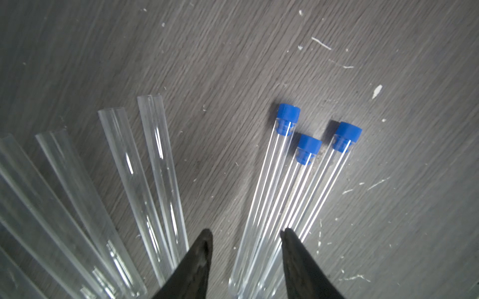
Operator: The blue fitted stopper at (310, 144) — real length (m)?
Robot: 0.020m.
